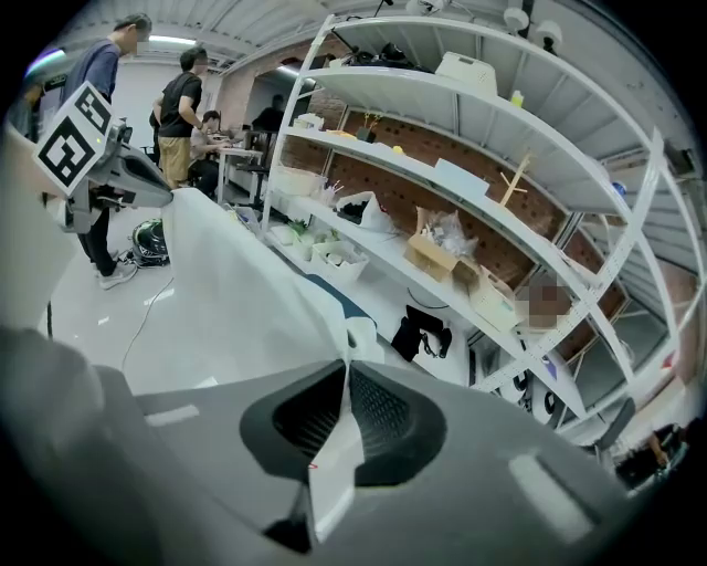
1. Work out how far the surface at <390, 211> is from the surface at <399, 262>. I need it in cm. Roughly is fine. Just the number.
76
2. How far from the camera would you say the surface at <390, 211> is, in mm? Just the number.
1341
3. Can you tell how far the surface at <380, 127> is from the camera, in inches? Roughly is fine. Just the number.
43
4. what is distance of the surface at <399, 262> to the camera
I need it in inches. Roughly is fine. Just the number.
31
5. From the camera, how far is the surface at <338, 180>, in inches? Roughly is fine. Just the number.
58
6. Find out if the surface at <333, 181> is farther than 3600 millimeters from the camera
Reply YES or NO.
NO.
